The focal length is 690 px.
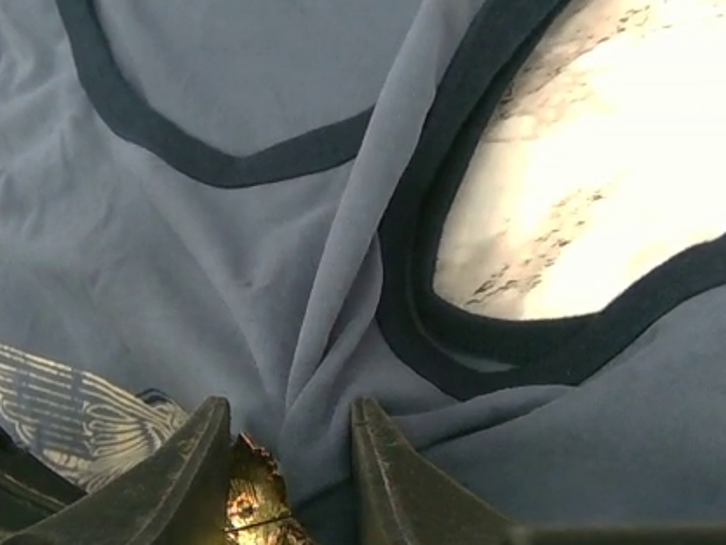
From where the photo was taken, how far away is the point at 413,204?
205mm

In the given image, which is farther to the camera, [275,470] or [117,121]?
[117,121]

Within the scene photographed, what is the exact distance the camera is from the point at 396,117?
196 mm

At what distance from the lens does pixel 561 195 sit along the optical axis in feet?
0.66

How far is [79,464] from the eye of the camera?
0.23m

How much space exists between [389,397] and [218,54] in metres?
0.14

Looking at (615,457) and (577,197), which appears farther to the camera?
(577,197)

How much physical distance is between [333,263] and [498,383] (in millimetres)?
55

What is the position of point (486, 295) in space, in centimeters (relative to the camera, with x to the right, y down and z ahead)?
(3.6, 0.7, 20.2)

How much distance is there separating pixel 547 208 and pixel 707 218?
1.62 inches

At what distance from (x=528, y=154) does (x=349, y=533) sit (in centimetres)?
12.0

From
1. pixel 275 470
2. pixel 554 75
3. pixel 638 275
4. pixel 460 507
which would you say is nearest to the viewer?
pixel 460 507

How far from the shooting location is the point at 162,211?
0.23m

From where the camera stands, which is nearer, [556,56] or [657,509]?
[657,509]

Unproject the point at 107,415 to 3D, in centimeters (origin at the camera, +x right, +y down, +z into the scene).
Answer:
(-9.2, 5.1, 23.6)

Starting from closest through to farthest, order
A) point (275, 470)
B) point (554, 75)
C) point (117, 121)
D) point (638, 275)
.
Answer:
point (275, 470) → point (638, 275) → point (554, 75) → point (117, 121)

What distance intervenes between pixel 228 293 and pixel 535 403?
0.10 m

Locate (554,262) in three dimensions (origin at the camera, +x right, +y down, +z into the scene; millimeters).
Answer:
(54, -3, 198)

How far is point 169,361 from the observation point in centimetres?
22.2

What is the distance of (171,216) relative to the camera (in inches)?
9.16

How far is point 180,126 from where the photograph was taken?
9.65 inches

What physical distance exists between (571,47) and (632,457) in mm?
118

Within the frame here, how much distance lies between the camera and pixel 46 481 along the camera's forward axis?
0.500ft
